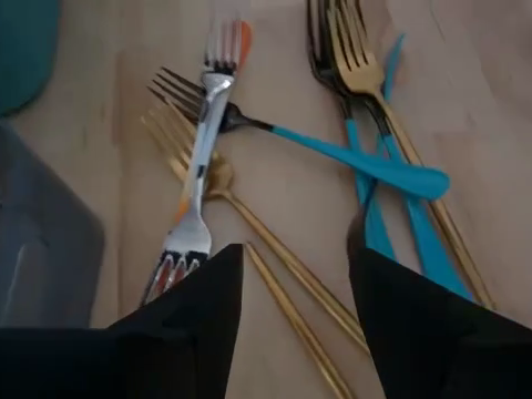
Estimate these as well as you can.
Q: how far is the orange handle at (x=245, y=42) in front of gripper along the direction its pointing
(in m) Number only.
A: 0.164
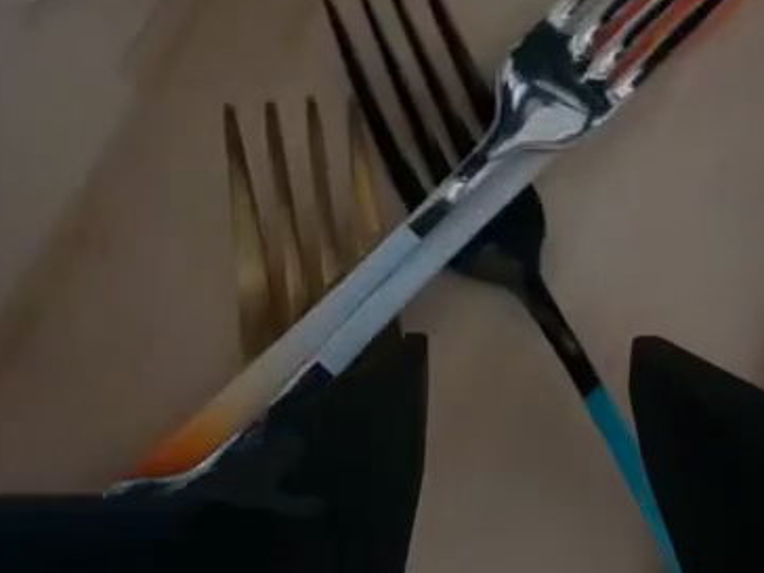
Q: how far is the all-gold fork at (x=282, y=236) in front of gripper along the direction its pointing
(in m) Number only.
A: 0.012
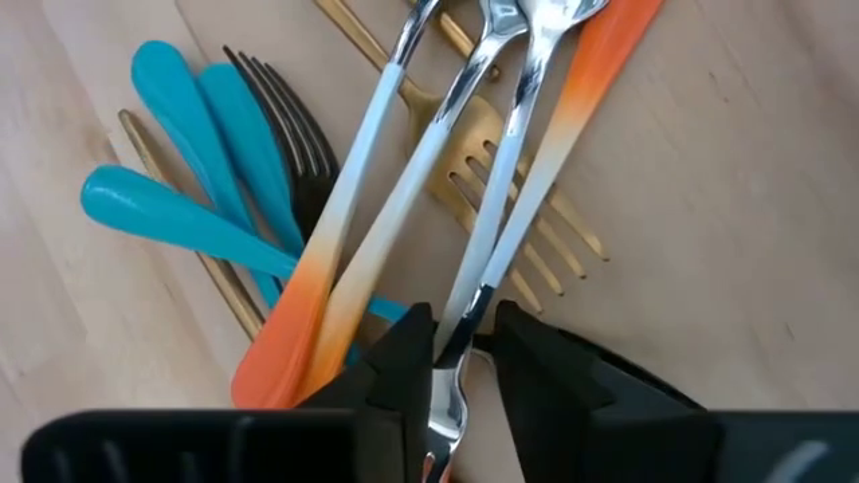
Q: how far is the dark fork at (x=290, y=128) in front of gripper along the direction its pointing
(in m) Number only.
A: 0.027
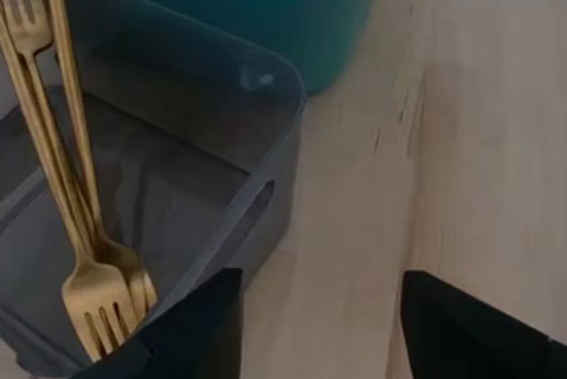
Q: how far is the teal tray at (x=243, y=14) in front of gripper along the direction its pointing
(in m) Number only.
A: 0.157
